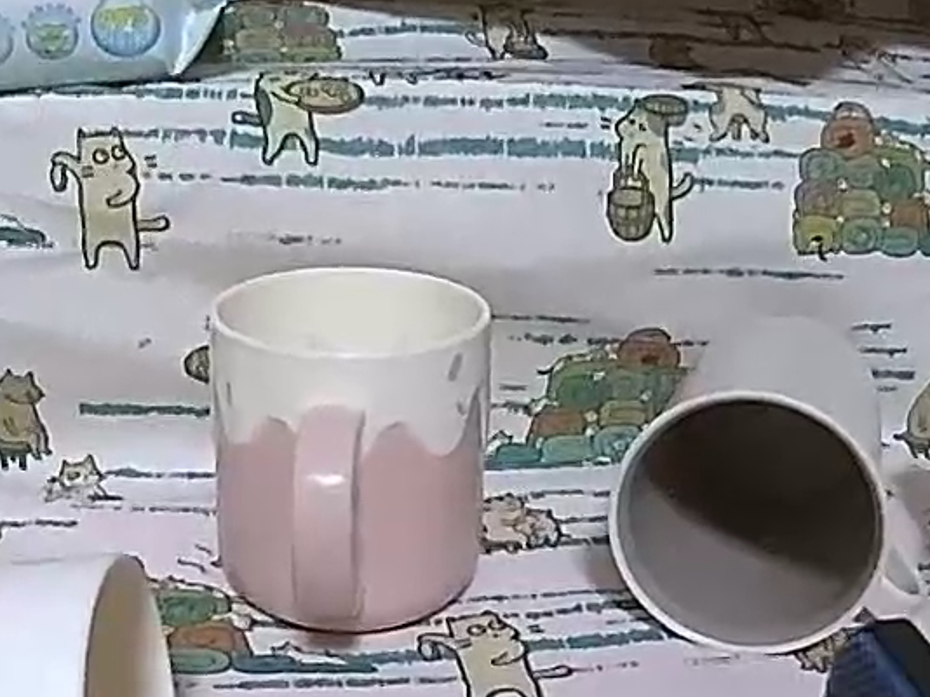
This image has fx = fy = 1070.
Side to side, the width of the pink-and-cream mug seen at [350, 378] is about 7.6cm.
The camera's distance to the pink-and-cream mug seen at [350, 378] comes out to 28.3cm.
